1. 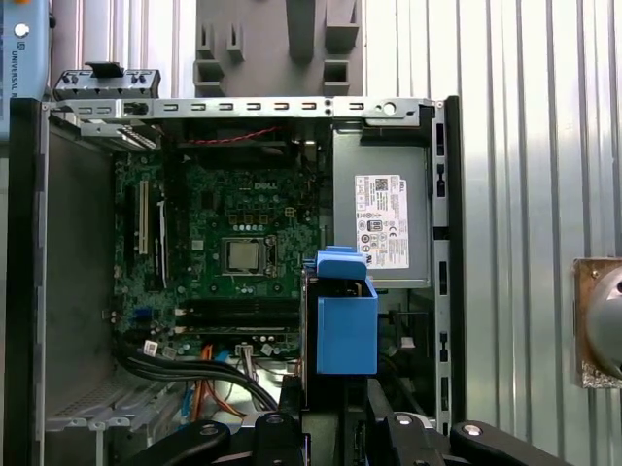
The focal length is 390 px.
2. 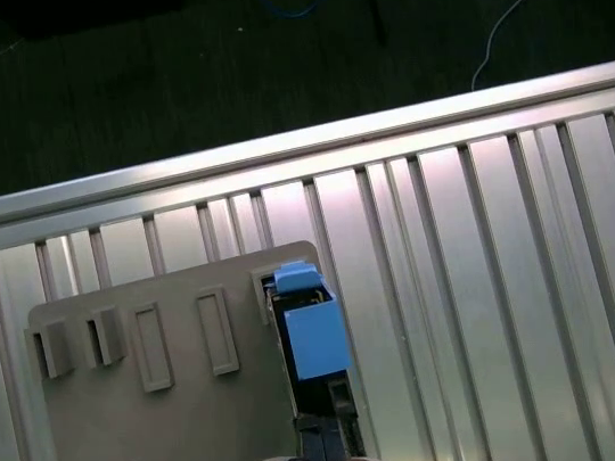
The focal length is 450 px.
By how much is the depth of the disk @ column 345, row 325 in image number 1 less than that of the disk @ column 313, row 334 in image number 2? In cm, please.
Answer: 4.6 centimeters
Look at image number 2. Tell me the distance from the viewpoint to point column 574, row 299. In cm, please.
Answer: 33.9 centimeters
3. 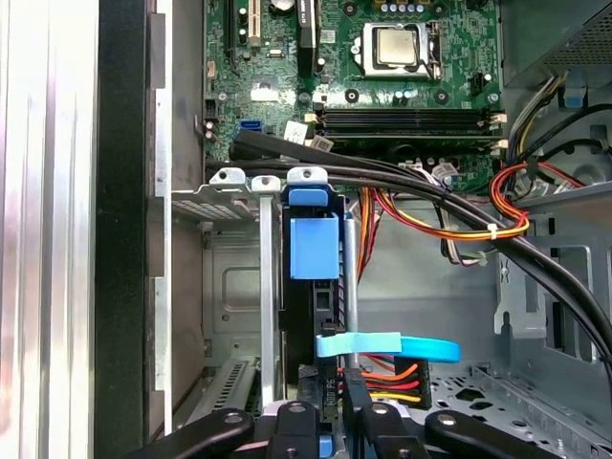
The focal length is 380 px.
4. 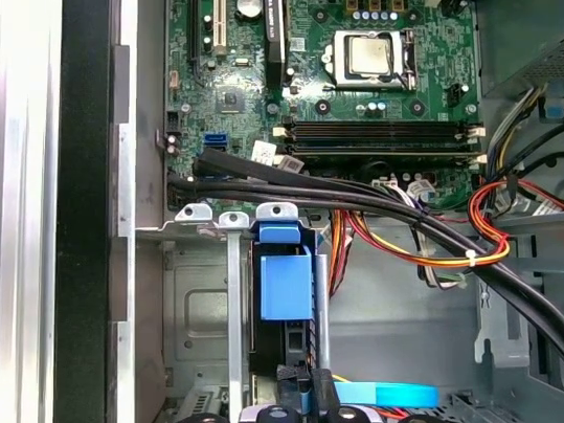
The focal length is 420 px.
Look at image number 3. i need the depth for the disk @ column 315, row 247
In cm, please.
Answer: 16.2 centimeters
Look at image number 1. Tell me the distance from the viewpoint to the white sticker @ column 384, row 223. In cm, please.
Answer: 31.6 centimeters
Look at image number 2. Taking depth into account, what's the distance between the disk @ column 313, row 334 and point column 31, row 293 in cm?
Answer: 24.4 centimeters
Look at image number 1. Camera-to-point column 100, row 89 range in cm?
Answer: 34.2 centimeters
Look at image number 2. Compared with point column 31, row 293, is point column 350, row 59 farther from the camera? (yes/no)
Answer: yes
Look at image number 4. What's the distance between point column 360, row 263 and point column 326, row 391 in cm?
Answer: 20.9 centimeters
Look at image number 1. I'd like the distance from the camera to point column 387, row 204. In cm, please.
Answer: 31.7 centimeters
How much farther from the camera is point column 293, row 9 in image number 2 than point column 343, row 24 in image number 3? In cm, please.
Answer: 86.7 centimeters
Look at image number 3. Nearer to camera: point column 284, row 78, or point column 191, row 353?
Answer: point column 191, row 353
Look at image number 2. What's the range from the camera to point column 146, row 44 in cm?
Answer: 113.6 centimeters
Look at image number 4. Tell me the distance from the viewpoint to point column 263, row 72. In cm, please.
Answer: 32.4 centimeters
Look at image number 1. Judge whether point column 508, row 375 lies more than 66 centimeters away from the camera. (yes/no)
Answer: no
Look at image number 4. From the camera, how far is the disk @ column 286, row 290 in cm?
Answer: 16.9 centimeters
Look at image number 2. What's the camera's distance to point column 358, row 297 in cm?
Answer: 32.7 centimeters
